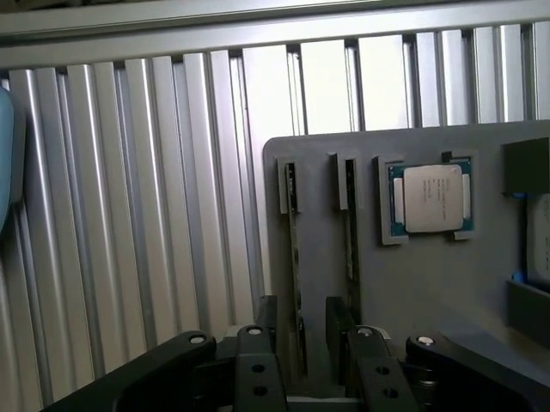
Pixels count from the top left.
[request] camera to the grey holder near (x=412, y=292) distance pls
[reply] 232 mm
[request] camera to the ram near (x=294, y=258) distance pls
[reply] 217 mm
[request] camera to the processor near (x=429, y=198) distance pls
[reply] 214 mm
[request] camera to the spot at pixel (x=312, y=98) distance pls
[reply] 233 mm
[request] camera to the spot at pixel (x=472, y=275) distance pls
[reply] 231 mm
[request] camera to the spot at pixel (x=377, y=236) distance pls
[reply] 229 mm
